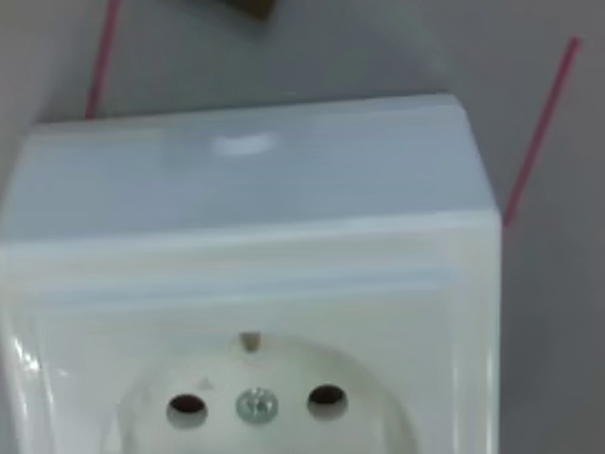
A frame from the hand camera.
### So how much further back is the point at x=3, y=75 than the point at x=141, y=402, then? Report lengths in inches. Round it.
1 inch

### So how much further back is the point at x=562, y=178 than the point at x=132, y=253, then? Report lengths in inches. Round it.
2 inches

### Next: the point at x=90, y=31 or the point at x=152, y=349, which is closer to the camera?
[1] the point at x=90, y=31
[2] the point at x=152, y=349
2

